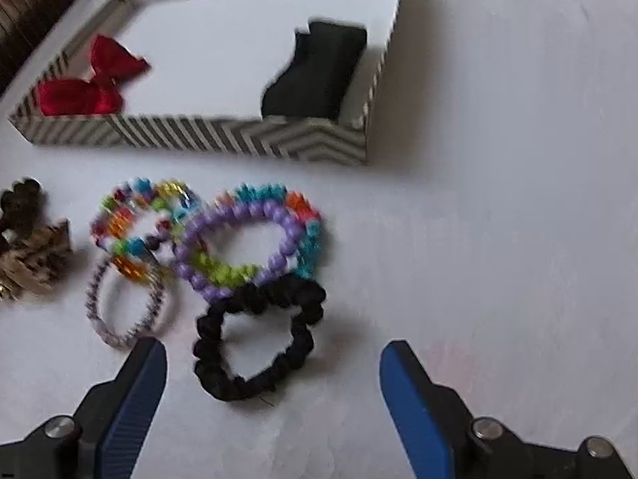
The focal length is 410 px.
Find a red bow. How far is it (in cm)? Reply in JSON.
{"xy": [114, 67], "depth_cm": 34.6}
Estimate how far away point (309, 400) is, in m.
0.184
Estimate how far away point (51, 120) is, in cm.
29.7
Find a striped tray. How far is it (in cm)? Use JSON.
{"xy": [315, 139], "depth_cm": 22.7}
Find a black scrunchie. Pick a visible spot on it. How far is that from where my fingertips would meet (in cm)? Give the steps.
Where the fingertips would meet: pixel (273, 352), depth: about 12.9 cm
Black scrunchie: pixel (289, 291), depth: about 18.4 cm
Ahead = object depth - fingertip depth = 18.4 - 12.9 = 5.5 cm
Right of the fingertips: about 0.8 cm
Down from the fingertips: about -1.3 cm
Straight-line distance = sqrt(ahead^2 + right^2 + down^2) = sqrt(5.5^2 + 0.8^2 + (-1.3)^2) = 5.7 cm
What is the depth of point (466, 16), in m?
0.287
